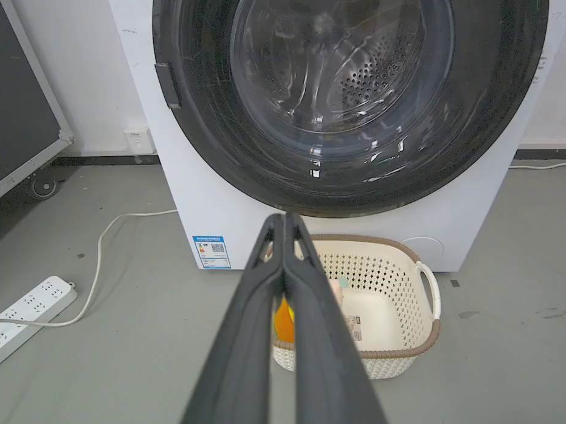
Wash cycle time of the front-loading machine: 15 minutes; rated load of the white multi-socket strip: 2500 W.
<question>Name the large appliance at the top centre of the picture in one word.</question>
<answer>Washer</answer>
<question>Who's farther from the camera here, the perforated steel drum seen at (366,84) or the spot at (24,42)? Reply in plain English.</question>
<answer>That's the spot at (24,42).</answer>
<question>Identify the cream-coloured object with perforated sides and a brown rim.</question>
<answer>It is a laundry basket.</answer>
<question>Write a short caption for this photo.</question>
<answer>A dark gripper points toward a basket on a grey floor in front of a white front-loading washing machine.</answer>
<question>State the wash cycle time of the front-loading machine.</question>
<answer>The wash cycle time of the front-loading machine is 15 minutes.</answer>
<question>What distance separates the spot at (18,290) from the camera in m? Reply in plain English.</question>
<answer>I'd say 0.774 m.</answer>
